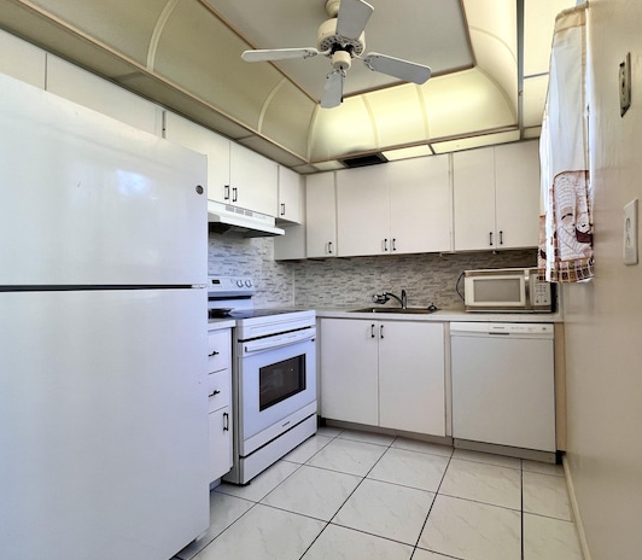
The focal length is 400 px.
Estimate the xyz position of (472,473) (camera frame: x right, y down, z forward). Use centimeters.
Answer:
(90, 116, 248)

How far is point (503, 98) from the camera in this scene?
266 centimetres

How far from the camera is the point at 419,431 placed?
291 cm

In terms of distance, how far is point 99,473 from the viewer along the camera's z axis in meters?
1.31

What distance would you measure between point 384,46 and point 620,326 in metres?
1.94

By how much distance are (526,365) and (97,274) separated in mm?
2493

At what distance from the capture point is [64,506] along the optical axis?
121 cm

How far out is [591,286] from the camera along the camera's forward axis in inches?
61.4

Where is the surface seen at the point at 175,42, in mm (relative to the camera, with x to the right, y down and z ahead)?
(-741, -1206, 2018)

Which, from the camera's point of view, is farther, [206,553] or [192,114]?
[192,114]

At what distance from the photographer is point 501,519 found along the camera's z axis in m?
2.00

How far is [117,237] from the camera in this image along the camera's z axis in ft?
4.55

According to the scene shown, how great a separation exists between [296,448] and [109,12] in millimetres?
2702

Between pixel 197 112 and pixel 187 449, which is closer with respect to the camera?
pixel 187 449

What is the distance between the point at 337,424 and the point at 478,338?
4.25 ft

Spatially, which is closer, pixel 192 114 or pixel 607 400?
pixel 607 400

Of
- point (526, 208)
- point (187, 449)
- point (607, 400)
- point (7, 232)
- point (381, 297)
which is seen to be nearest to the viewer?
point (7, 232)

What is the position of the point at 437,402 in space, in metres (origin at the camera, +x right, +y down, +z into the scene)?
(0.81, 0.85, 2.87)

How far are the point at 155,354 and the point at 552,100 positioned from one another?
1.93 meters

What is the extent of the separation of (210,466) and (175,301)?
1.01m

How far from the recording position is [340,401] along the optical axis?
3.17m

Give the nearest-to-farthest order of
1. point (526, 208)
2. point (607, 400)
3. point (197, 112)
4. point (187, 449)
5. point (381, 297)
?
1. point (607, 400)
2. point (187, 449)
3. point (197, 112)
4. point (526, 208)
5. point (381, 297)

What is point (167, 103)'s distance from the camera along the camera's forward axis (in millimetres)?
2313
